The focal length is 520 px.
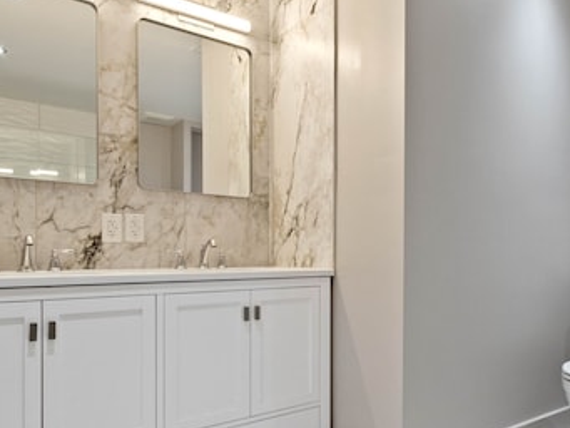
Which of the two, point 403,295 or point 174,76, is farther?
point 174,76

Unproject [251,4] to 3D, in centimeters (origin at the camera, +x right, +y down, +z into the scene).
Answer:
(-15, -106, 275)

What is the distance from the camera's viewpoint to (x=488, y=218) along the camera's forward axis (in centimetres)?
219

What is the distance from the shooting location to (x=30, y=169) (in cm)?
217

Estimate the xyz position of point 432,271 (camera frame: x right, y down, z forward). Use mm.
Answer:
(586, 228, 1974)

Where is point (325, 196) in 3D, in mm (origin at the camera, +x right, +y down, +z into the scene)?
(191, -76, 2326)

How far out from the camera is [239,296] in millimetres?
2009

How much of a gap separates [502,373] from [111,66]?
218 centimetres

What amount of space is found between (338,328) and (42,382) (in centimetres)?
111

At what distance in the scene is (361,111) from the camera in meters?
2.13

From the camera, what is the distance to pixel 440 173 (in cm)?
202

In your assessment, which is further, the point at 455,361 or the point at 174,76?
the point at 174,76

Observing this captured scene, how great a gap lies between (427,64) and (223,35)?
43.3 inches

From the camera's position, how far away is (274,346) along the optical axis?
208cm

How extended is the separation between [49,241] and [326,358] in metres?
1.21

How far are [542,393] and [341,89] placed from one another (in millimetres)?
1743

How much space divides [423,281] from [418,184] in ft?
1.24

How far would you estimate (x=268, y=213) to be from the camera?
272 centimetres

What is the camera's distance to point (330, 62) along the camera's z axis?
232cm

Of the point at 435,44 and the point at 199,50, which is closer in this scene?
the point at 435,44

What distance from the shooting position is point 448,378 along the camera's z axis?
2000mm
